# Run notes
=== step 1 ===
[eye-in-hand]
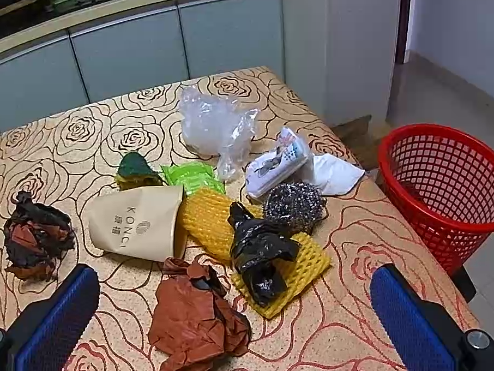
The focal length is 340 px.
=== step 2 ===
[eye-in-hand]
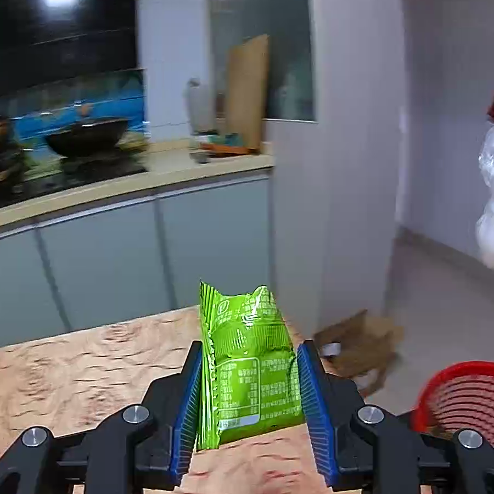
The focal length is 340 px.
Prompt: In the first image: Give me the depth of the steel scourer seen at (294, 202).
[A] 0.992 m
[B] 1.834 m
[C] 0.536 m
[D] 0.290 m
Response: [D]

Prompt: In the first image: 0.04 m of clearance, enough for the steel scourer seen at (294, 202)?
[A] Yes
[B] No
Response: [B]

